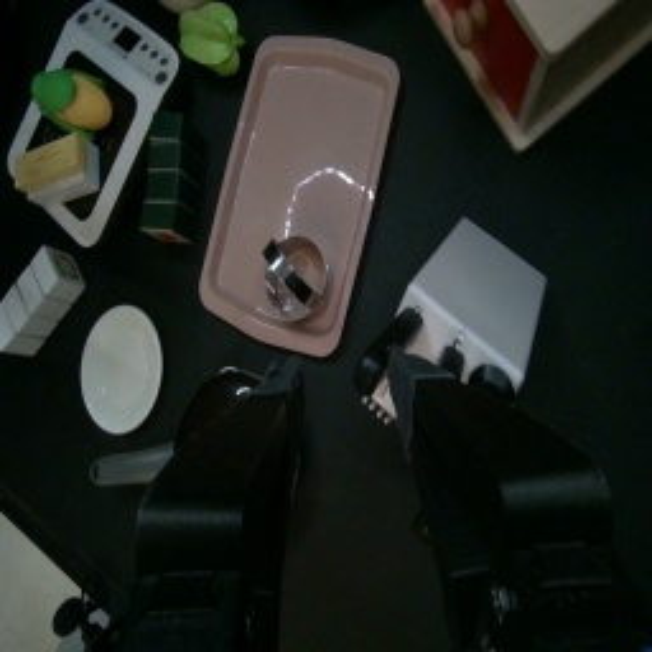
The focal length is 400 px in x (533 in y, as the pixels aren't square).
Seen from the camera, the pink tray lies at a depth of 38.5 centimetres.
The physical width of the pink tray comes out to 14.7 centimetres.
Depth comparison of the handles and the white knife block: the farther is the white knife block.
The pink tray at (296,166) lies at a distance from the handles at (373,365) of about 25.3 centimetres.
